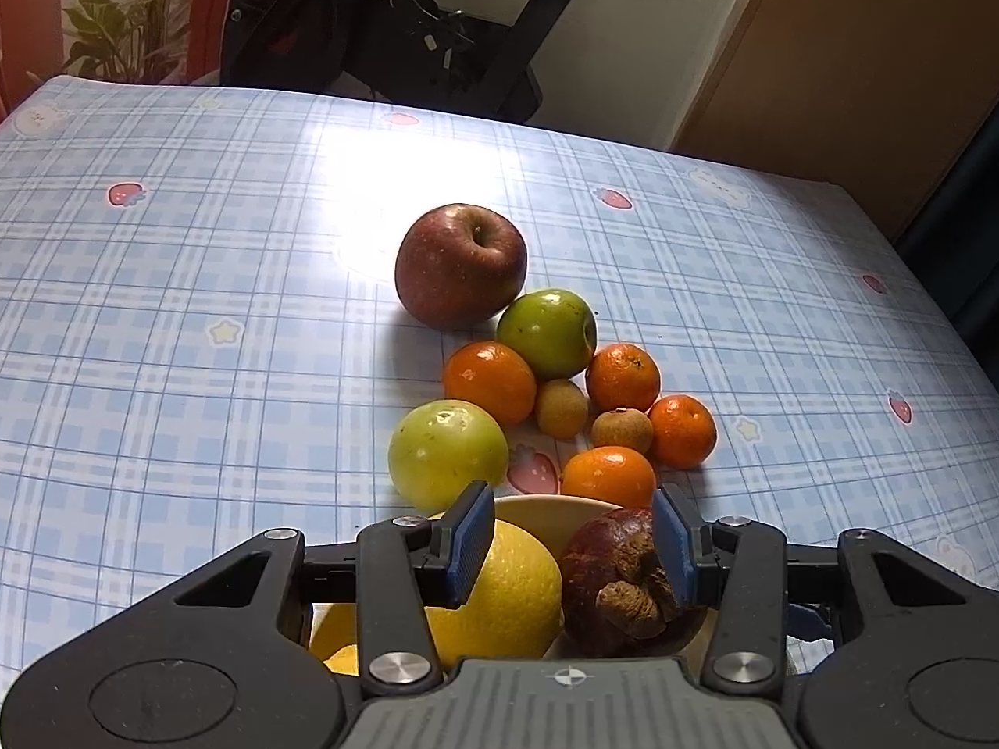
Q: Between the green apple located at (x=447, y=443) and the large orange located at (x=624, y=376), which has the smaller pixel column number, counting from the image's left edge: the green apple located at (x=447, y=443) or the large orange located at (x=624, y=376)? Return JSON.
A: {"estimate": "the green apple"}
Q: Which side of the large orange located at (x=624, y=376), right or left as the camera sees it, would you poke so that it slides closer to the red apple located at (x=459, y=270)? Return JSON.
A: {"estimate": "right"}
Q: If the picture loses rows of pixels from its bottom, does the green apple located at (x=447, y=443) outlast the red apple located at (x=459, y=270)? Return JSON.
A: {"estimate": "no"}
